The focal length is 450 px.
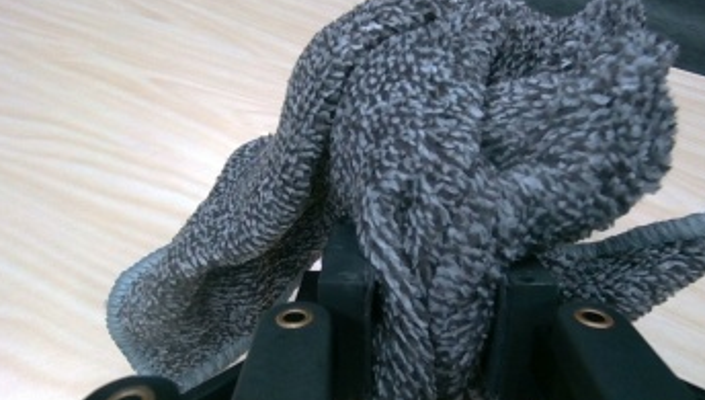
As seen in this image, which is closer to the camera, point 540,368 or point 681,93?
point 540,368

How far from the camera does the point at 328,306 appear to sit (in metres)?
0.073

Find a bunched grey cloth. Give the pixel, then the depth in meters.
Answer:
(478, 156), 0.075 meters

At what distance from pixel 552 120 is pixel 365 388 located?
0.056 m

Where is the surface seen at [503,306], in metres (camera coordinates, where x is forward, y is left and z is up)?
(0.072, -0.025, -0.018)

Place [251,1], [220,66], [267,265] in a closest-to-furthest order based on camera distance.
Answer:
[267,265] → [220,66] → [251,1]

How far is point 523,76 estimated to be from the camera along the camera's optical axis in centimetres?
8.3

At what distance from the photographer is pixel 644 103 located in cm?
7.1

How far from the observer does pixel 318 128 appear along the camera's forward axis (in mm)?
85

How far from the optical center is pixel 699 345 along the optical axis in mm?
200

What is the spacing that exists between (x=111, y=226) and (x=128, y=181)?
31 millimetres

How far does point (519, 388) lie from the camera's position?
74 mm

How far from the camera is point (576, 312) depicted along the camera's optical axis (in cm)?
6.9

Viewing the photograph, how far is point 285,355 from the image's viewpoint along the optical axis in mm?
61

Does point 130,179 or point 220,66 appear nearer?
point 130,179

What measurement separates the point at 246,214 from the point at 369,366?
1.57 inches

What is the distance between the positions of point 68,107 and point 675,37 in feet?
5.057

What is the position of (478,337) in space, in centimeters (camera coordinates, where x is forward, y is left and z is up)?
(7.5, -2.2, -2.4)
